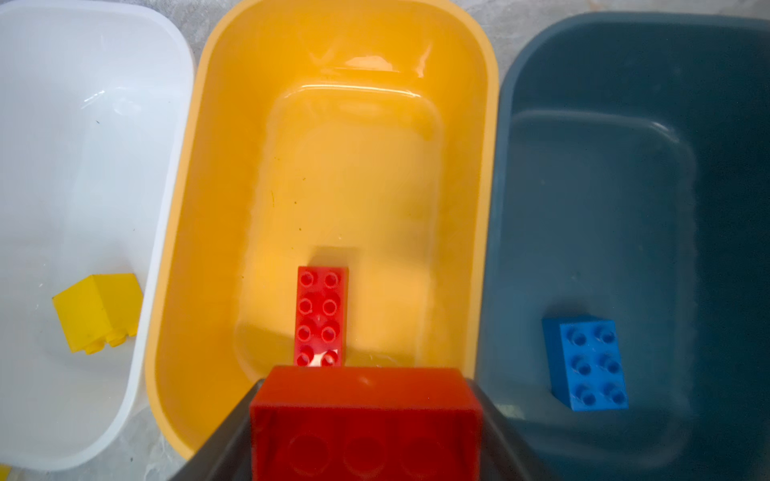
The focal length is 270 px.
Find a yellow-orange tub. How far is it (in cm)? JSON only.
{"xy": [225, 166], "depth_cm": 17.3}
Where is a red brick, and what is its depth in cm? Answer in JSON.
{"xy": [366, 420], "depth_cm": 7.1}
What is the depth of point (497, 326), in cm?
18.4
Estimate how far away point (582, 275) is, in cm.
18.4
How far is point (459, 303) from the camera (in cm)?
14.1
